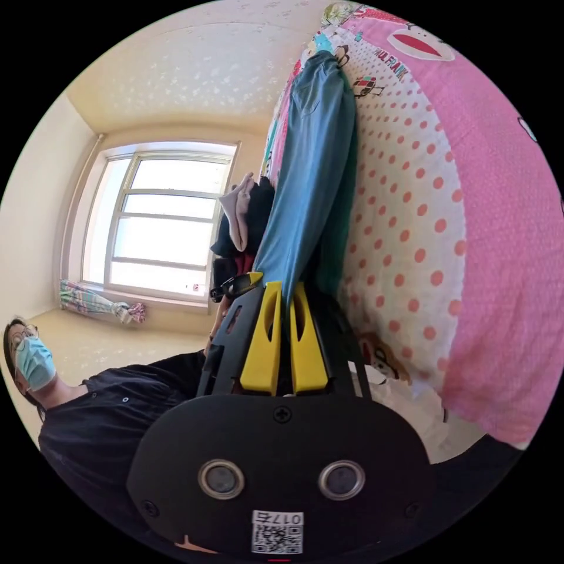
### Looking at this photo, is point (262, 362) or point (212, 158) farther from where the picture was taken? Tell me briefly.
Point (212, 158).

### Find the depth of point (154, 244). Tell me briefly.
Roughly 1.45m.

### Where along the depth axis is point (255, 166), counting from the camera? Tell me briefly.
It's about 1.42m away.

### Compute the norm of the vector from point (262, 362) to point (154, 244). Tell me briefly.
I get 2.04m.

